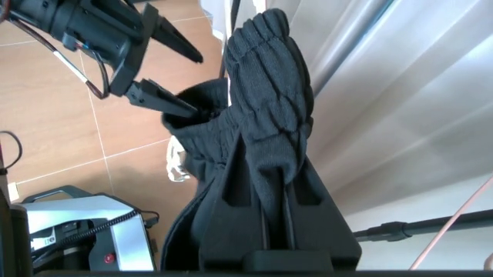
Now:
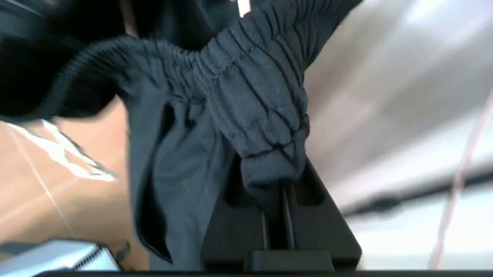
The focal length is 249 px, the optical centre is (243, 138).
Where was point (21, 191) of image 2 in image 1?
[85, 150]
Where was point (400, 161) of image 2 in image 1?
[424, 203]
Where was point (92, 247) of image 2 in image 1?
[130, 210]
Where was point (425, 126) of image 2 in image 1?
[454, 173]
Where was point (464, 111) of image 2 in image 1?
out of view
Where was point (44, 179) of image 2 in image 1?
[104, 145]
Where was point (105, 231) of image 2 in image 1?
[140, 201]
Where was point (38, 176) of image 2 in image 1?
[101, 142]
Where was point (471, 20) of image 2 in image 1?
out of view
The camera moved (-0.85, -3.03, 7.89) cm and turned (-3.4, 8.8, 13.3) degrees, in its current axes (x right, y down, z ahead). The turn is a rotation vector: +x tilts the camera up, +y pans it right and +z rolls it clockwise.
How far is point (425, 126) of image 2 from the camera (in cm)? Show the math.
In image 1: (454, 173)
Lens distortion: too large to triangulate
Depth by eye ≈ 51.3 cm
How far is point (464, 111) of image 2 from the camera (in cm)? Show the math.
In image 1: out of view, so can't triangulate
Depth by eye ≈ 44.1 cm
